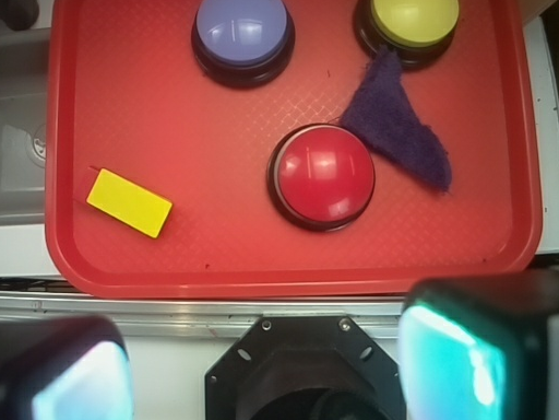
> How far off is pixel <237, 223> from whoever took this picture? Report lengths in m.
0.298 m
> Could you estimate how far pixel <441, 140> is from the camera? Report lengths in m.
0.308 m
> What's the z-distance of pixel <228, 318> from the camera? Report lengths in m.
0.288 m
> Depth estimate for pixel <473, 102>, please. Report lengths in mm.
312 mm
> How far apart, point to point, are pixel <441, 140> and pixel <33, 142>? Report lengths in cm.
35.6 cm
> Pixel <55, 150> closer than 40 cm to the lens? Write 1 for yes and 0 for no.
1
